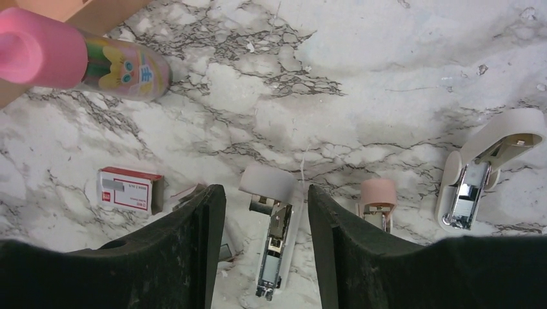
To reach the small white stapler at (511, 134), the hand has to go right.
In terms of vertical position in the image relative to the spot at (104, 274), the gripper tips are further up.
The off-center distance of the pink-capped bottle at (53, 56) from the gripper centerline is 0.122 meters to the left.
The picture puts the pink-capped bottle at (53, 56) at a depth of 0.159 meters.
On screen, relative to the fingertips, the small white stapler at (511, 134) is higher.
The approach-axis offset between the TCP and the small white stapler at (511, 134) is 0.026 meters.
